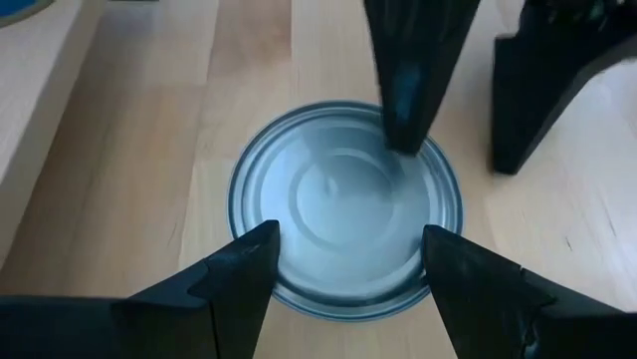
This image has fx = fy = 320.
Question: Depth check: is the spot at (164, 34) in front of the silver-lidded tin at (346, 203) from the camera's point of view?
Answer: no

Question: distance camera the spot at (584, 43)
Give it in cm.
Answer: approx. 12.8 cm

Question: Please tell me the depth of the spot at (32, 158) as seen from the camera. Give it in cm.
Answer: approx. 12.3 cm

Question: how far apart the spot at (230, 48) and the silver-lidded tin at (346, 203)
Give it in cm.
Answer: approx. 9.7 cm

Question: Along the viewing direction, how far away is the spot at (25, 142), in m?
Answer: approx. 0.122 m

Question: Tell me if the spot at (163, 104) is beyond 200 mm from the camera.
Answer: no

